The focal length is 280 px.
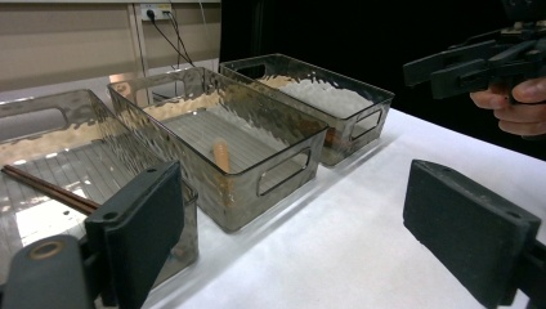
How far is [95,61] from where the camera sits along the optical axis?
1.284m

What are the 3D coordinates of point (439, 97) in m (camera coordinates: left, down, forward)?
(-0.146, -0.050, 0.240)

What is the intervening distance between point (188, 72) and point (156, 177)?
1.317ft

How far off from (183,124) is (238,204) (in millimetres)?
242

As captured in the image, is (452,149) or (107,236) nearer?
(107,236)

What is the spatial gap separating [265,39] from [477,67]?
4.107 ft

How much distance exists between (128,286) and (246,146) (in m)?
0.349

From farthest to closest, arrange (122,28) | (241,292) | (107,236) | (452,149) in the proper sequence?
(122,28) > (452,149) > (241,292) > (107,236)

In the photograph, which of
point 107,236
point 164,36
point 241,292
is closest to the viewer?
point 107,236

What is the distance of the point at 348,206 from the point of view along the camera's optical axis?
32.6cm

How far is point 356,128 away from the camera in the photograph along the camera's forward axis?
394mm

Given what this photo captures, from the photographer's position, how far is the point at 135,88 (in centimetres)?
39.9

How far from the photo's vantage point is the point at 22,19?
1.058 m

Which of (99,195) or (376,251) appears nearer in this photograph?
(376,251)

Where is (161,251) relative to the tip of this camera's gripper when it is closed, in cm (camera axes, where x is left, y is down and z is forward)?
(4.3, 2.2, -3.0)

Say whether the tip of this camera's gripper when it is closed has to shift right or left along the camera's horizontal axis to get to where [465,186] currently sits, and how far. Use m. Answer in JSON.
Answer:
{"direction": "right", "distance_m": 0.040}

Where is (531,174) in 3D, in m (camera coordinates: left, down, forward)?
(-0.391, 0.030, 0.417)

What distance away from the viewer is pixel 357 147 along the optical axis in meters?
0.421

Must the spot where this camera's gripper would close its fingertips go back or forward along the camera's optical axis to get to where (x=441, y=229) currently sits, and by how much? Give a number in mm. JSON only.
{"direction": "back", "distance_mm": 36}

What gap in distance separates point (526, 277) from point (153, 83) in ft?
1.457

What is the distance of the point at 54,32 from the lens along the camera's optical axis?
3.732ft

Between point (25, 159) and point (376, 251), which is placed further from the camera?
point (25, 159)

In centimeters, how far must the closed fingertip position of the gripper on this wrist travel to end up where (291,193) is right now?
22.6

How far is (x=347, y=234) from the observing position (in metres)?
0.290

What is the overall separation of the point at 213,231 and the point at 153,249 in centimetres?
21.0

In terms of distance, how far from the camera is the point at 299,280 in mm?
243

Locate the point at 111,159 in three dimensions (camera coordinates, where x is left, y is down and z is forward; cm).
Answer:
(20.6, 0.6, 35.7)
